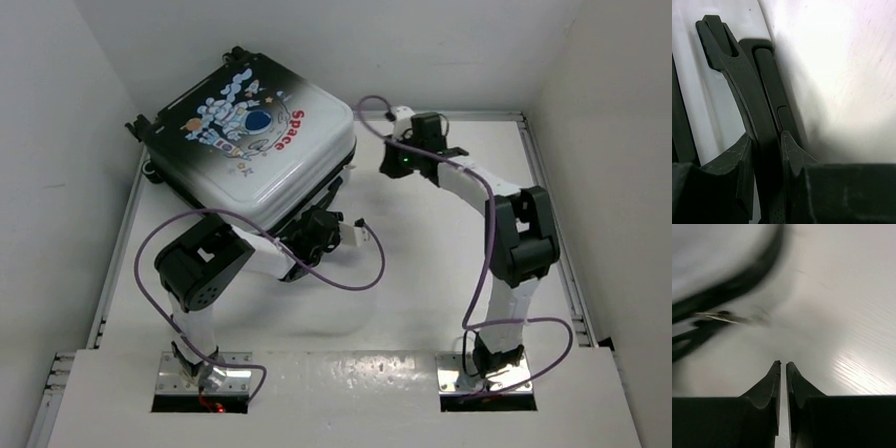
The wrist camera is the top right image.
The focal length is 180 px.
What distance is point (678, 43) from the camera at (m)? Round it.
about 0.14 meters

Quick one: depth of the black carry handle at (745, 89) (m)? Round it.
about 0.12 meters

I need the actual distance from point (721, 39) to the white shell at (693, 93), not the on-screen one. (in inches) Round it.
about 2 inches

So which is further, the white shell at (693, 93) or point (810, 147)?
point (810, 147)

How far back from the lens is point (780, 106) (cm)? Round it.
about 17 centimeters

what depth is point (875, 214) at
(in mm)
about 29 millimeters

